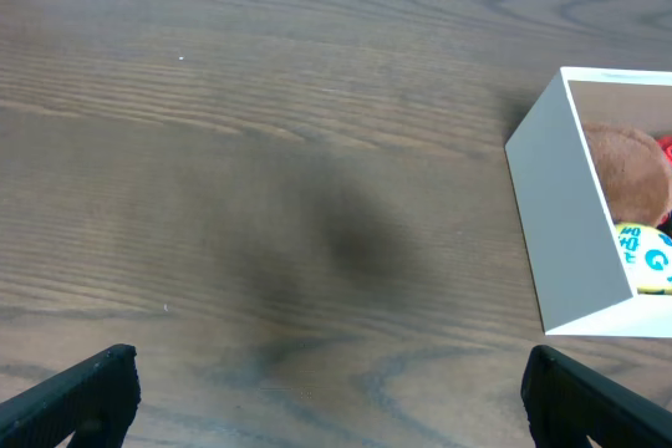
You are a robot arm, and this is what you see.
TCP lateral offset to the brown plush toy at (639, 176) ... 23 cm to the right.
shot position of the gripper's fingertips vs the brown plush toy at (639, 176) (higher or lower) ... Lower.
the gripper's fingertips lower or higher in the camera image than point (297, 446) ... Higher.
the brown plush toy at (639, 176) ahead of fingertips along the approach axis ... 21 cm.
